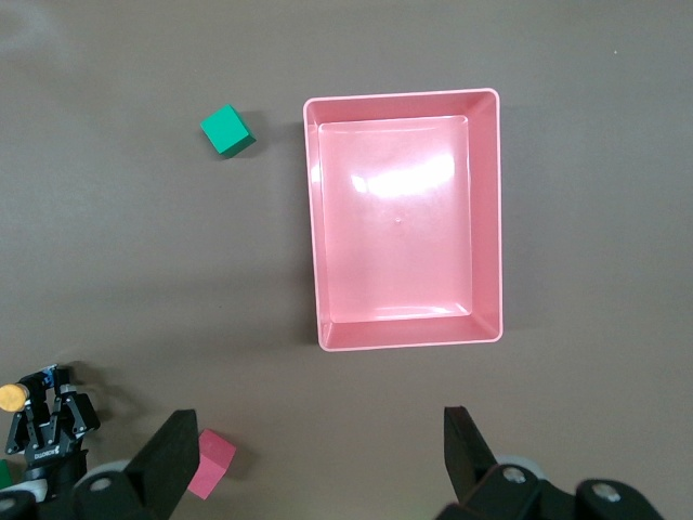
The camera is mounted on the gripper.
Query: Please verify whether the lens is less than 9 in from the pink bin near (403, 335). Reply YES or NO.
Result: NO
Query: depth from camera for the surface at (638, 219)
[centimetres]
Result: 62.4
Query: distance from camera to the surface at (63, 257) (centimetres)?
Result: 63.7
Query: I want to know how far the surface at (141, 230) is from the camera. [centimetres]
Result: 63.1
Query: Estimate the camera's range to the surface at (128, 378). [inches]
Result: 26.0
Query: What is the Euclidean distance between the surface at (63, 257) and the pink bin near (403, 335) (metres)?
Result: 0.528
